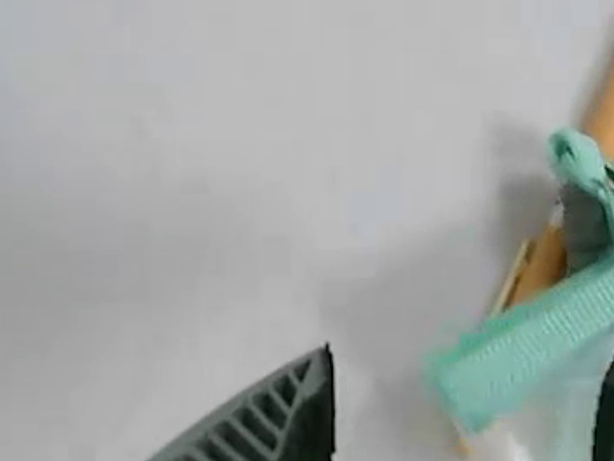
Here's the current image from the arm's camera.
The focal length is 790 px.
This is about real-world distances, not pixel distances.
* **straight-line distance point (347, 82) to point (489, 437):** 10.7cm
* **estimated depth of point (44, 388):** 22.6cm
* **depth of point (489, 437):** 21.3cm
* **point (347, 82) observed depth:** 22.7cm
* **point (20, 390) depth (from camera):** 22.7cm
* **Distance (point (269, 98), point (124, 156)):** 4.4cm
